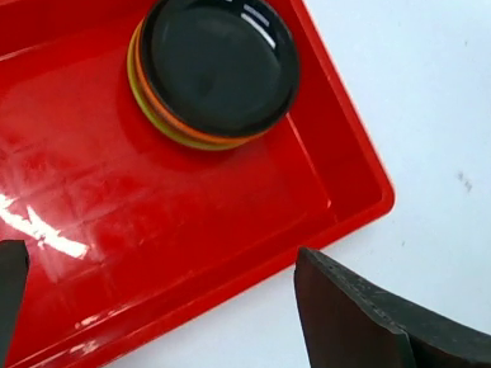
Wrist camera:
Give a pixel on the black plate, and its distance along the optical axis in cm.

column 213, row 65, 43.8 cm

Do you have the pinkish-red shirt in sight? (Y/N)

N

